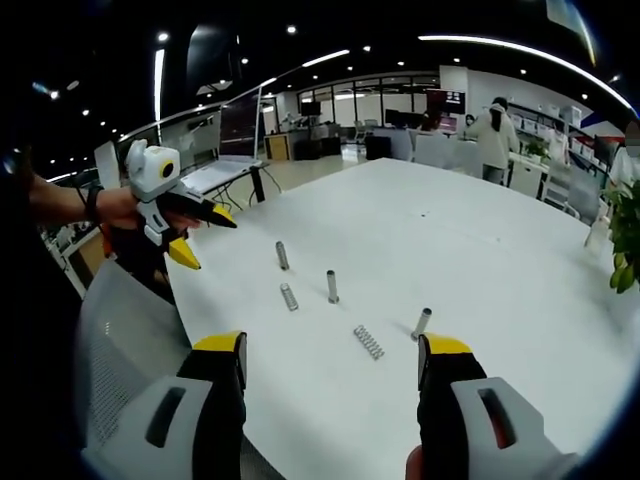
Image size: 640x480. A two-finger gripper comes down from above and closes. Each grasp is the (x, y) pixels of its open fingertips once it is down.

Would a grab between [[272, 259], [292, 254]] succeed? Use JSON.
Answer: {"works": true}

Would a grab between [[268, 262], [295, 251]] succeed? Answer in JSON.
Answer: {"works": true}

